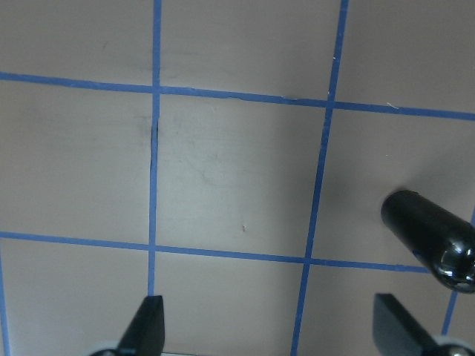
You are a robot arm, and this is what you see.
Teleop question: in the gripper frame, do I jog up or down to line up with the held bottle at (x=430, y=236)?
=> Down
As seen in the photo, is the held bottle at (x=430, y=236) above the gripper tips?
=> Yes
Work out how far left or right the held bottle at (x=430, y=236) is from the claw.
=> Right: 199 millimeters
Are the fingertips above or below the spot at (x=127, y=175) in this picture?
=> Below
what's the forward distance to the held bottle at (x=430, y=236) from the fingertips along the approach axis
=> Roughly 217 millimeters
